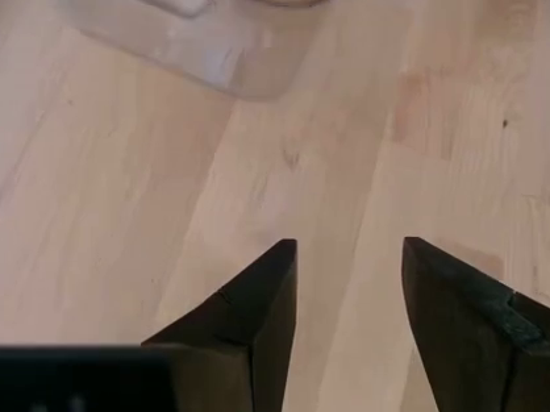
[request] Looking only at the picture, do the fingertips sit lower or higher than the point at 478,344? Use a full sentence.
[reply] In the picture, the fingertips appear higher than the point at 478,344.
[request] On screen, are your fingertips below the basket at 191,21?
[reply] Yes.
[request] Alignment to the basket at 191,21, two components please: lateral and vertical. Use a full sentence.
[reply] The in-plane displacement between the gripper axis and the basket at 191,21 amounts to 85mm left and 59mm up.
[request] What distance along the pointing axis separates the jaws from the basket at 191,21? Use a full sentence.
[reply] The approach depth from the fingertips to the basket at 191,21 is about 183mm.
